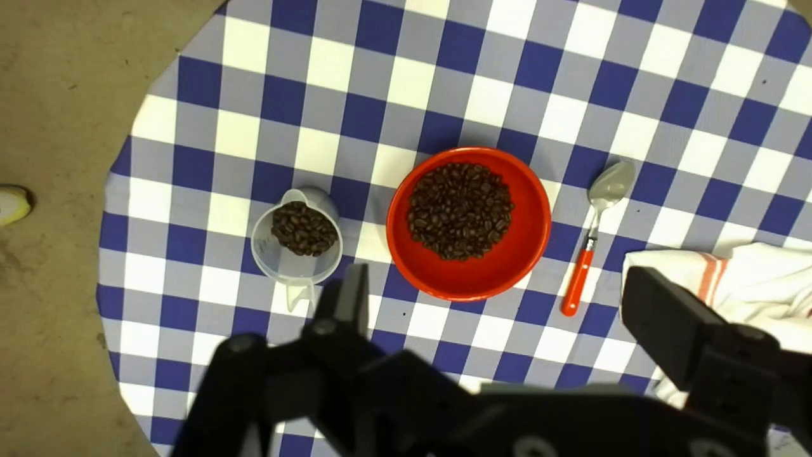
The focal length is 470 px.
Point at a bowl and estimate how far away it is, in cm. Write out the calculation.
Pixel: (462, 284)
Opposite edges: (385, 231), (550, 216)
Apparent span = √((550 - 385)² + (231 - 216)²) = 166 px
Physical span ≈ 16.1 cm
Depth = focal length × physical span / apparent span = 470 × 16.1 / 166 = 45.6 cm
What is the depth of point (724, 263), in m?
0.533
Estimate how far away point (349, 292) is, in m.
0.134
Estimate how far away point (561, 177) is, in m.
0.500
